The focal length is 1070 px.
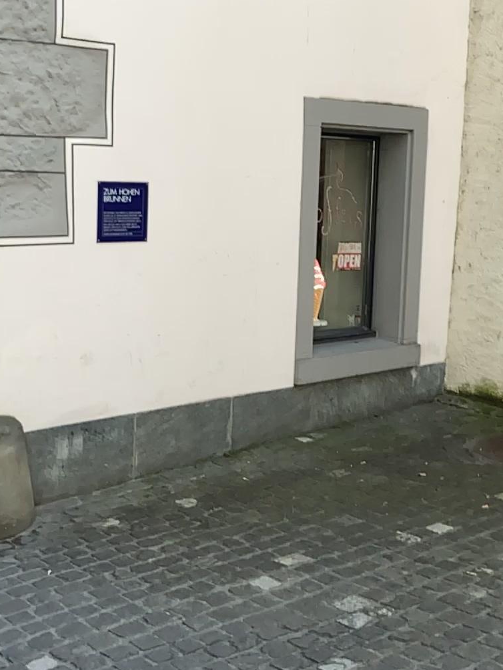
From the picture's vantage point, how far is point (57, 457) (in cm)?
509

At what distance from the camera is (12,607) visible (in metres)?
3.73

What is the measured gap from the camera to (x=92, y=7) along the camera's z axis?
4694mm

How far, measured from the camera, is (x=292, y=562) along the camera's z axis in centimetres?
401

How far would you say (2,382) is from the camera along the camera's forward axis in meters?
4.62

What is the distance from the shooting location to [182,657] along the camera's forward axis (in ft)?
10.8

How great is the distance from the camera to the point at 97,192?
190 inches

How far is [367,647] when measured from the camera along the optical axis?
3293 millimetres
